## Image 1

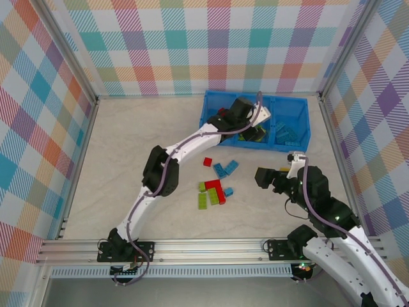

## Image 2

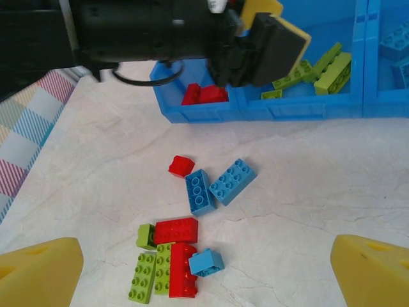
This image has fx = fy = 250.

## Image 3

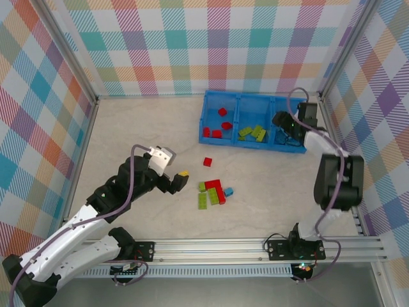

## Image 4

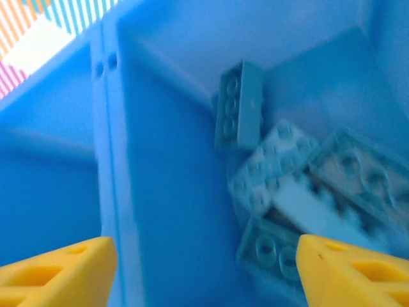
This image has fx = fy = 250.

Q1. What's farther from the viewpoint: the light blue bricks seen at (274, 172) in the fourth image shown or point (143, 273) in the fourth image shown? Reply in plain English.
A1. The light blue bricks seen at (274, 172) in the fourth image shown.

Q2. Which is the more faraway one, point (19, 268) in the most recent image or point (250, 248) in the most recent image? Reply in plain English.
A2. Looks like point (250, 248) in the most recent image.

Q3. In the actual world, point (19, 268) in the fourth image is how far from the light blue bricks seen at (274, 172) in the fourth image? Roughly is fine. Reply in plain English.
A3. The distance is about 6 inches.

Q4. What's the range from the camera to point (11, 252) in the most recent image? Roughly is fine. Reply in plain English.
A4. Approximately 8 inches.

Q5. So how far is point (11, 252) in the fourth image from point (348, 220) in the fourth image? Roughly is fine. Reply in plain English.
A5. Roughly 9 inches in a straight line.

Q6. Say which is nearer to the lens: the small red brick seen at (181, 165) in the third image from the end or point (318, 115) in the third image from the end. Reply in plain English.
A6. Looks like point (318, 115) in the third image from the end.

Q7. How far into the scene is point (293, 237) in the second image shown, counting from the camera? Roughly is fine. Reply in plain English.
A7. The camera is 12 inches from point (293, 237) in the second image shown.

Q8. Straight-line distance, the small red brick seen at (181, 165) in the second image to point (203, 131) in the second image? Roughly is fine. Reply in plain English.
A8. Just about 3 inches.

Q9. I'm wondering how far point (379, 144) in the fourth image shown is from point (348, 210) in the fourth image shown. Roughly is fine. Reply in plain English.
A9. roughly 2 inches

